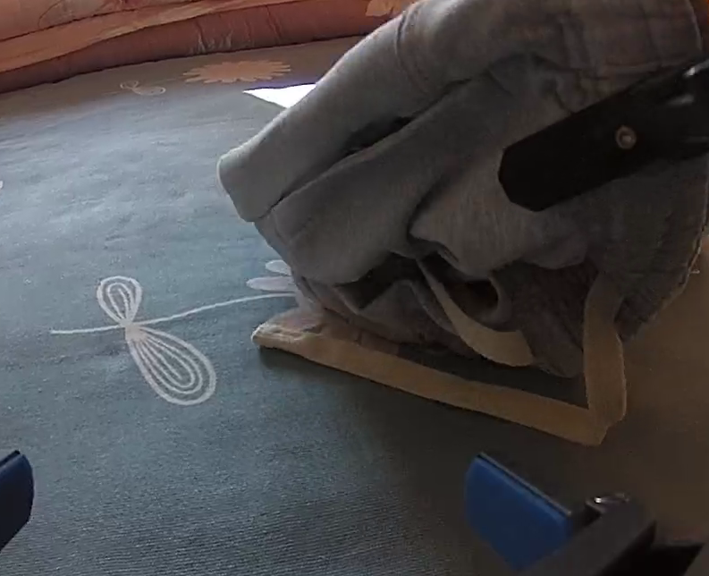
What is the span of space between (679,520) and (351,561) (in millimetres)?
136

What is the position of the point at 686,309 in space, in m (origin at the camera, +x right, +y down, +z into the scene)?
(0.197, 0.012, 0.358)

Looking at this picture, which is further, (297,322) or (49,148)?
(49,148)

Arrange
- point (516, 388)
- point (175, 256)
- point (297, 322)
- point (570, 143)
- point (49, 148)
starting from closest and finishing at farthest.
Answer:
1. point (570, 143)
2. point (516, 388)
3. point (297, 322)
4. point (175, 256)
5. point (49, 148)

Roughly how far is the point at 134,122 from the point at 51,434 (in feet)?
1.65

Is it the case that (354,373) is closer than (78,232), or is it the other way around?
(354,373)

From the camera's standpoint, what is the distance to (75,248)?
0.44m

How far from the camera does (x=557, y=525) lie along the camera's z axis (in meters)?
0.10

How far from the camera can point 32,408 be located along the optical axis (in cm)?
30.1

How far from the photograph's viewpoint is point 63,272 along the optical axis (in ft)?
1.37

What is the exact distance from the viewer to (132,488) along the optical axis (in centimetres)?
25.9

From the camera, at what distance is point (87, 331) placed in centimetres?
35.6

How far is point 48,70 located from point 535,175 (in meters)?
1.04

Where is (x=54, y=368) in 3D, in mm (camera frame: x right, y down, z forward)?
(-160, 44, 328)

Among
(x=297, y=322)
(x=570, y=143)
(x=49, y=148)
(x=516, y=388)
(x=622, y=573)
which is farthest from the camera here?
(x=49, y=148)

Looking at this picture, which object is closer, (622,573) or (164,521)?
(622,573)

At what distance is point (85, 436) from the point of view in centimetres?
28.5

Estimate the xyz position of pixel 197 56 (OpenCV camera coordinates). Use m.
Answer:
(-0.253, -0.387, 1.040)

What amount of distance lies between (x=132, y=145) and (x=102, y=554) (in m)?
0.50

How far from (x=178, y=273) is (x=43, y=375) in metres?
0.12

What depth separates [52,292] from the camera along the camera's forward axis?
15.46 inches

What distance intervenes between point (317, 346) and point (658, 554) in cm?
26.1

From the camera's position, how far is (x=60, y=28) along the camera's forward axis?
954mm
